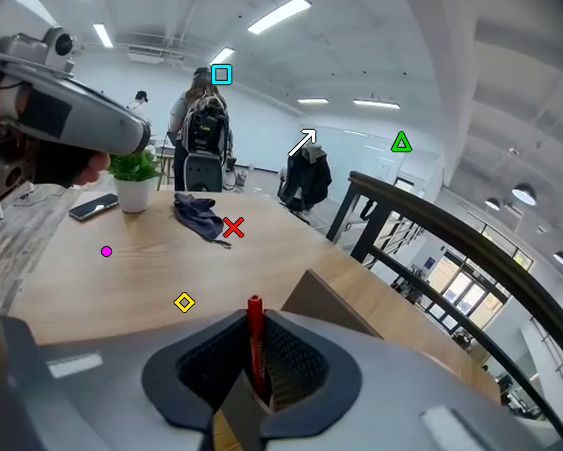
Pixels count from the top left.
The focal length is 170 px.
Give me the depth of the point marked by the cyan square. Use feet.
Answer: about 12.4 feet
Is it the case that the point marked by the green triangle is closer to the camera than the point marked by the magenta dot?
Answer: nope
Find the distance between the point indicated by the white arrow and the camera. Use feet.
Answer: about 17.4 feet
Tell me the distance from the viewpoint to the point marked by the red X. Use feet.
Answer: about 1.6 feet
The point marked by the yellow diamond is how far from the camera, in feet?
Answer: about 0.7 feet
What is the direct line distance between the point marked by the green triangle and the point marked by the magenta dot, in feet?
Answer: about 17.9 feet
